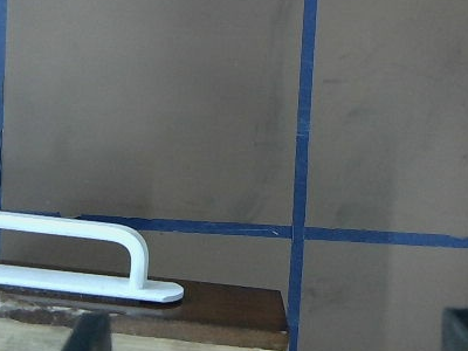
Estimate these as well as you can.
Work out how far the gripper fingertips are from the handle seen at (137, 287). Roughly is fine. 14 centimetres.
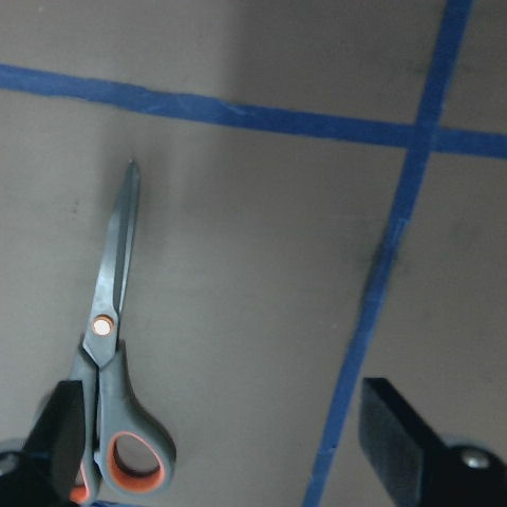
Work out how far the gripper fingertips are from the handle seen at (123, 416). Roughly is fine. 12 centimetres.
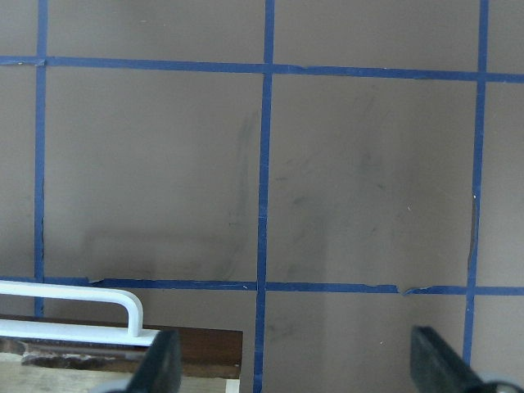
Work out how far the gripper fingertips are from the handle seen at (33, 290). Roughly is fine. 21 centimetres.
